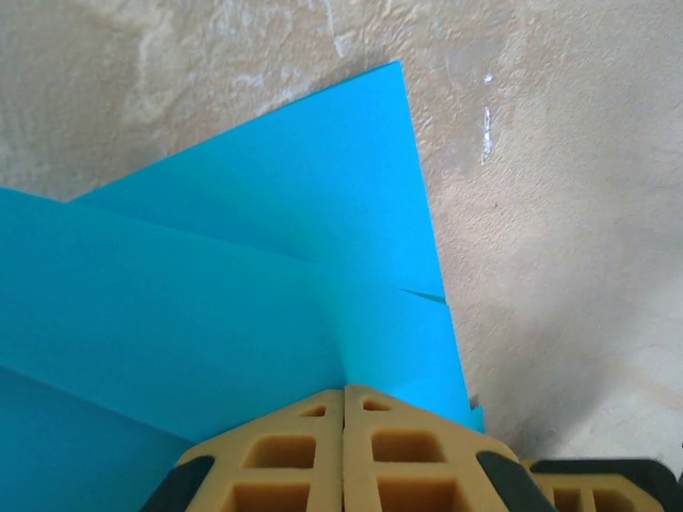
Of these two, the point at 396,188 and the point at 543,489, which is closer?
the point at 396,188

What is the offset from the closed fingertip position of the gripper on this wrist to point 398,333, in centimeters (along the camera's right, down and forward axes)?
(1.3, -1.6, 0.2)

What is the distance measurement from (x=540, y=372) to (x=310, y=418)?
10.3cm

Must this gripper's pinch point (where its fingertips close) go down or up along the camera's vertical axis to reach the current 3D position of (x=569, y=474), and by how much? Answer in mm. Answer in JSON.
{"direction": "down", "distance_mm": 37}

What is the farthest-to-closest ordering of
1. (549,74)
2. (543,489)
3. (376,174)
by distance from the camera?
1. (543,489)
2. (549,74)
3. (376,174)

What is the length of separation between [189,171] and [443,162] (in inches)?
2.09

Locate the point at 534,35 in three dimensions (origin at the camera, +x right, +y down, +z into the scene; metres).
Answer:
(0.044, -0.049, 0.093)

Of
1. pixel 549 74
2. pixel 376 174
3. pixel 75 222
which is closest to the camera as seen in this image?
pixel 75 222

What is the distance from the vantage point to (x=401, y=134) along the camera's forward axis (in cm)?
7.9

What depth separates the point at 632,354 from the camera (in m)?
0.191

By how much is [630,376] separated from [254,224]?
0.693ft

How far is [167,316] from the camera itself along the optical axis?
0.066m

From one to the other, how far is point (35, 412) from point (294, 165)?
0.054 metres

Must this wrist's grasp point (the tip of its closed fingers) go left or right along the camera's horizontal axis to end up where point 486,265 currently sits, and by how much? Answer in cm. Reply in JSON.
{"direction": "right", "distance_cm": 3.8}

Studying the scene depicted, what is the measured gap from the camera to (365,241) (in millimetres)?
82

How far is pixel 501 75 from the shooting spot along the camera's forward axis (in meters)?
0.091

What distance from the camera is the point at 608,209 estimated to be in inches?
5.36

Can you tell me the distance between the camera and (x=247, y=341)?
0.075m

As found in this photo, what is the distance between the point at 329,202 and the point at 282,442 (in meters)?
0.043

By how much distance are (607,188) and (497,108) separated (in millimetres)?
65

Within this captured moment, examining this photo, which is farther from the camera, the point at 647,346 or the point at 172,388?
the point at 647,346

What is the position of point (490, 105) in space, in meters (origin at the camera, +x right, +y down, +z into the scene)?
(0.034, -0.033, 0.092)

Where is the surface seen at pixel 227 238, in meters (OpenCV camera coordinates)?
(-0.018, -0.002, 0.068)

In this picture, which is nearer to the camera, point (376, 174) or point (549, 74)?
point (376, 174)

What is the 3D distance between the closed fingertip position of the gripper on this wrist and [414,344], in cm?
2.2

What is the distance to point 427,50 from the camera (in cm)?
7.8

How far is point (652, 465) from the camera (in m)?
0.126
